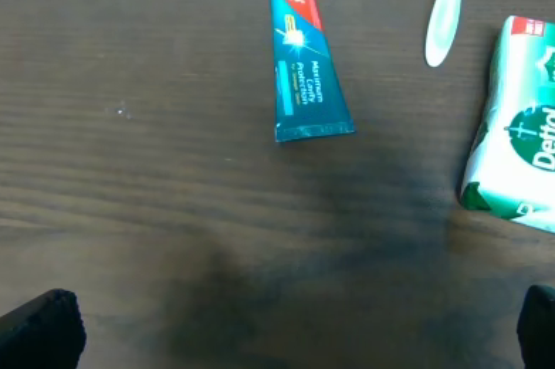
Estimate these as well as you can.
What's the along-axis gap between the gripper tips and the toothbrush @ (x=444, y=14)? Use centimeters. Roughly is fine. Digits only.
16
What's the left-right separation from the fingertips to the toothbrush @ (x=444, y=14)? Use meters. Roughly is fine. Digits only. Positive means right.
0.08
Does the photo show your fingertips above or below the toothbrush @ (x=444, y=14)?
below
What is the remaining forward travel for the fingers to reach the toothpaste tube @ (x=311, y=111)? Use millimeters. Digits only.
119
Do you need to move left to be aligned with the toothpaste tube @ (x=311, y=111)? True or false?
false
